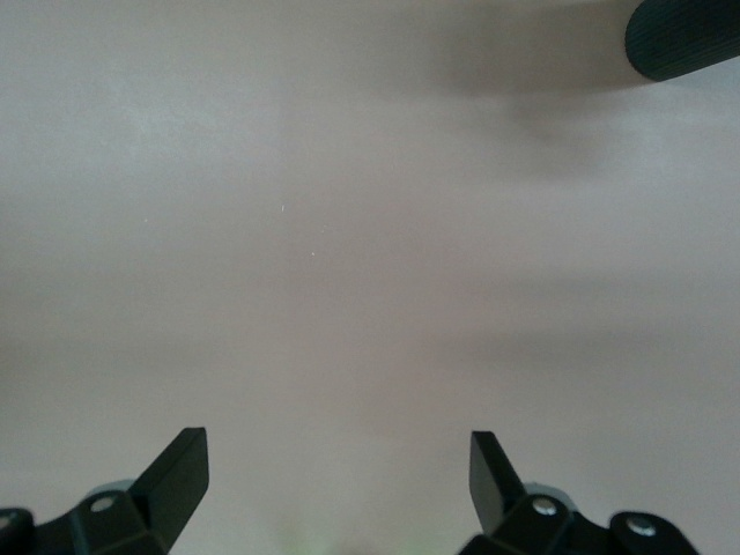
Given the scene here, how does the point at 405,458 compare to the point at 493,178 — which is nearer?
the point at 493,178

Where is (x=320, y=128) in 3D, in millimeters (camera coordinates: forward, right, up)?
(530, -62, 178)

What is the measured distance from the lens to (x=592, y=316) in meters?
0.58

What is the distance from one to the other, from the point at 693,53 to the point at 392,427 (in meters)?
0.53

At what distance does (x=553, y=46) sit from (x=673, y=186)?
0.734 ft

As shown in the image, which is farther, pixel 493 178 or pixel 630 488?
pixel 630 488

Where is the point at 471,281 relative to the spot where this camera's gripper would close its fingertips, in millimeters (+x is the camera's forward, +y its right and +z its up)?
(404, 135, 57)

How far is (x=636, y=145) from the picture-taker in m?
0.53

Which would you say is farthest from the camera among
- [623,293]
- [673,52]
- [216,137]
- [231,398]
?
[231,398]

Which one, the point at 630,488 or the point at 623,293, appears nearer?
the point at 623,293

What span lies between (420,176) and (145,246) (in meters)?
0.36

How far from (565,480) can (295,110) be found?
2.018 feet

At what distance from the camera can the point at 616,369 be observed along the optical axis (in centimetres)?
59.2

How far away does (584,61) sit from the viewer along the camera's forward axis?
511 mm

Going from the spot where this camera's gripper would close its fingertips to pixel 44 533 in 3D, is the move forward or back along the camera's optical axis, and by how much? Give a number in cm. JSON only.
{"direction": "back", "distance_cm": 6.0}

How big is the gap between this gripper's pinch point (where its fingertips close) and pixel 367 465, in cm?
50.6

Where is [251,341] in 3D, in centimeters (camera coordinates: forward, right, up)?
(58.9, -16.0, -8.2)

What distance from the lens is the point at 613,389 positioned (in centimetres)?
59.8

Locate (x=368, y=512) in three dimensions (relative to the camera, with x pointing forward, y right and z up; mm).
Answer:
(644, -7, -338)

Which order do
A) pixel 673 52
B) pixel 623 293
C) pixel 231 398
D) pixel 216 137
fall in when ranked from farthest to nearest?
pixel 231 398
pixel 623 293
pixel 216 137
pixel 673 52

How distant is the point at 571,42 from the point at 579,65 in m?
0.03

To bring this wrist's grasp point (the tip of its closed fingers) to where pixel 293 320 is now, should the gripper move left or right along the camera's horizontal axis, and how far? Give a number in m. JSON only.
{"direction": "left", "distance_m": 0.093}

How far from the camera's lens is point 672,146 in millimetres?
530

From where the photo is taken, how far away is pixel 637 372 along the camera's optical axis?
1.943 ft

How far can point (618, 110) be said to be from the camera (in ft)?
1.71

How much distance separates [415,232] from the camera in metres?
0.56

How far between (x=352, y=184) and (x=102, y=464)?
20.87 inches
